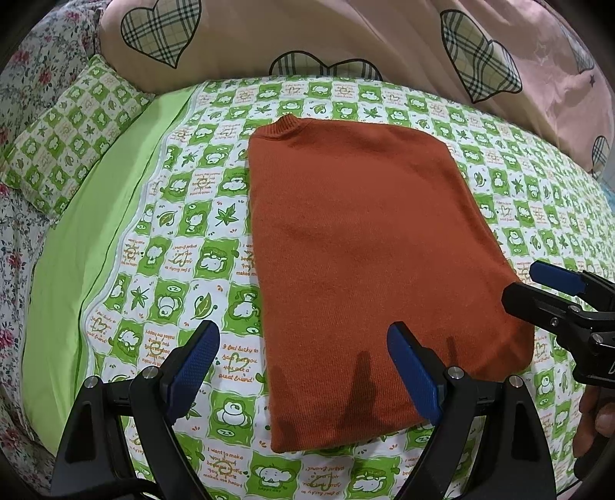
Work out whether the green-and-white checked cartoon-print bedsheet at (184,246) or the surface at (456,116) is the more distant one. the surface at (456,116)
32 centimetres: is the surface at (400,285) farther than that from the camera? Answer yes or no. no
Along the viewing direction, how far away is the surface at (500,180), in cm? approx. 24.2 centimetres
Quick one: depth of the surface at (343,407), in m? approx. 0.129 metres
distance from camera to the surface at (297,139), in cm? approx. 24.3 centimetres
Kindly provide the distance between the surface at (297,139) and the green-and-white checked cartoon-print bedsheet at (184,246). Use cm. approx. 16.9 centimetres
